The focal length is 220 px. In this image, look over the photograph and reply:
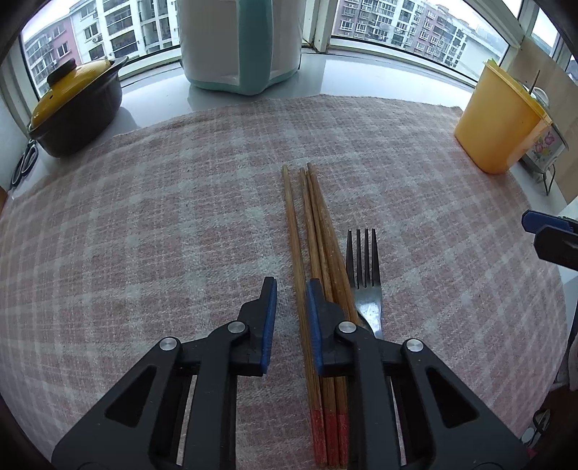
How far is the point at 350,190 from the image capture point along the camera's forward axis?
0.17 m

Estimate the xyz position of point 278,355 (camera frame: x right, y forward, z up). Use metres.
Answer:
(-0.006, 0.114, -0.073)

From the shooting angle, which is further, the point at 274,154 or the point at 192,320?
the point at 274,154

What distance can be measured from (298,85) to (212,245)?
241 mm

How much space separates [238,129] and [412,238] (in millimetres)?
183

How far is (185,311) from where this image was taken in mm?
120

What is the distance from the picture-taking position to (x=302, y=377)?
108mm

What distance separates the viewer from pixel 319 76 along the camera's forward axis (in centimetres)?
27.8

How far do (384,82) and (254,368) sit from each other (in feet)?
1.40

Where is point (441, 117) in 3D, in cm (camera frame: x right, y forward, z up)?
(24.9, 27.0, 18.2)

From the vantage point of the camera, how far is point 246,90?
20.2cm

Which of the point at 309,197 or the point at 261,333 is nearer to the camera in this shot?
the point at 261,333

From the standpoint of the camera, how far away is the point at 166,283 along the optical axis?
12.6 cm

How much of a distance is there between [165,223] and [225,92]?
0.619ft

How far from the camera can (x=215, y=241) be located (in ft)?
0.47

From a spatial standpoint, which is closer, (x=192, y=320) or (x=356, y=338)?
(x=356, y=338)

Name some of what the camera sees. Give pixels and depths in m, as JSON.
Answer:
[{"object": "pink checked cloth", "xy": [144, 224], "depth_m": 0.143}, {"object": "fork", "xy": [365, 275], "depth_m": 0.139}]

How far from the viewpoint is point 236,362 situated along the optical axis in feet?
0.21
